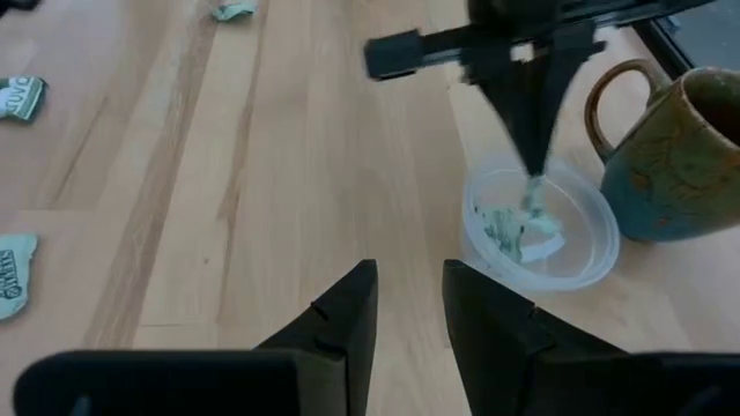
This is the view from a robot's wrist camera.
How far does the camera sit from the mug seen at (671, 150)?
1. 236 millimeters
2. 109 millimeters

1.

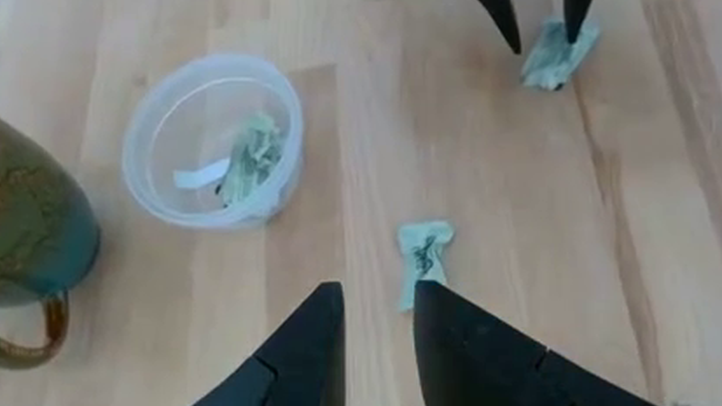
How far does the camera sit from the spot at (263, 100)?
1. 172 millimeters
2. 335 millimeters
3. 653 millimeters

2.

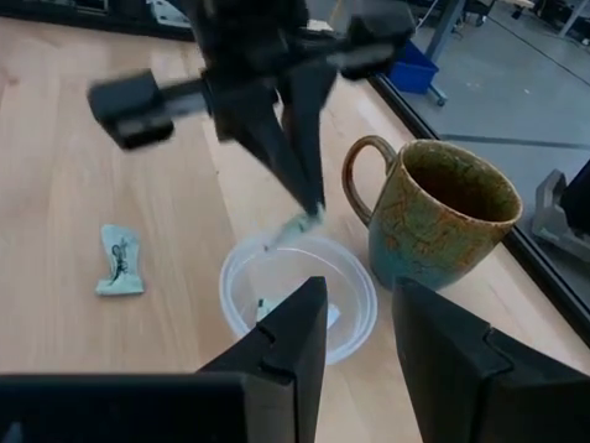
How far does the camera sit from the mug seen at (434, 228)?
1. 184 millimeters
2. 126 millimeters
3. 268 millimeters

3.

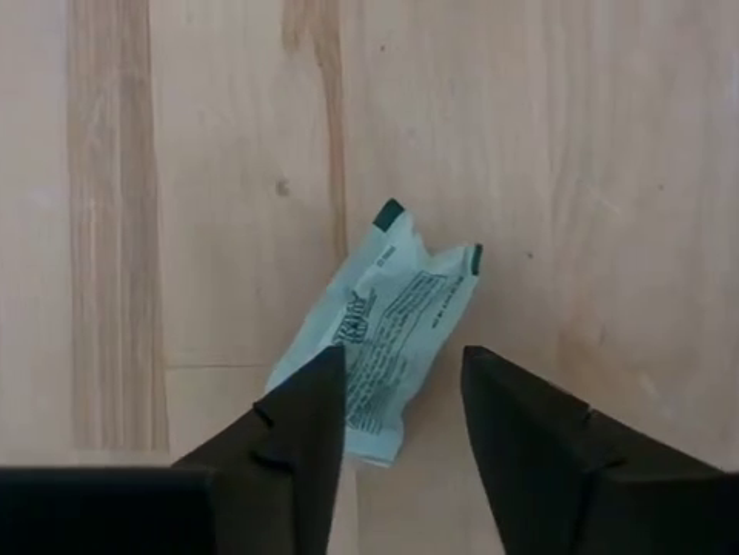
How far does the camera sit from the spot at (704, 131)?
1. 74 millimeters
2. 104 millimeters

2.

